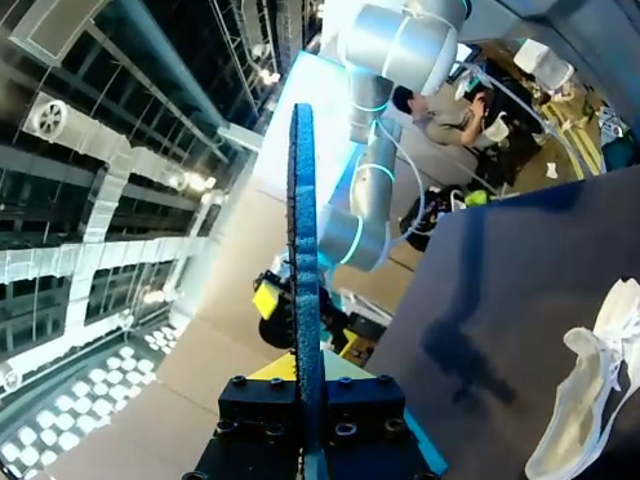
measured depth of the spot at 223,60 - 4.4 meters
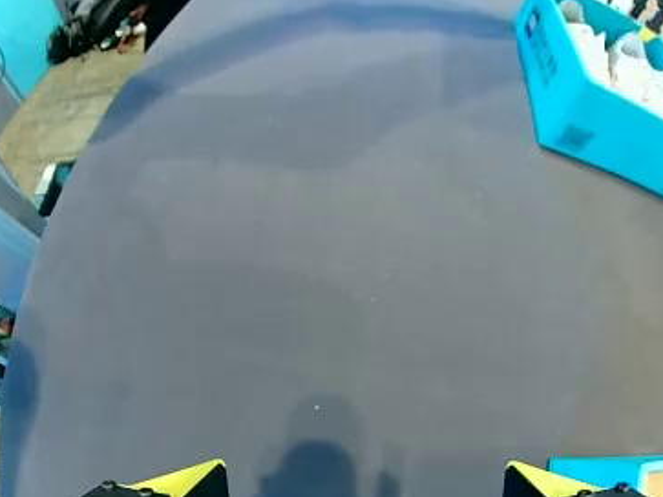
measured depth of the spot at 336,178 - 0.4 meters
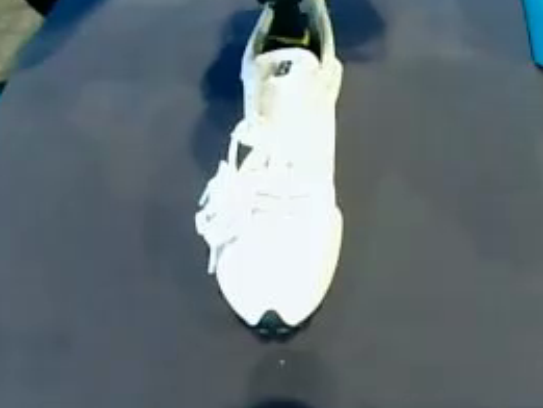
measured depth of the sneaker at 279,177 - 0.3 meters
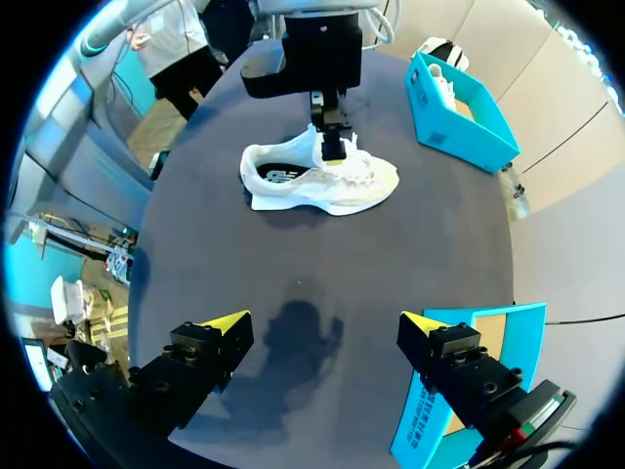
measured depth of the spot at 237,207 - 0.4 meters
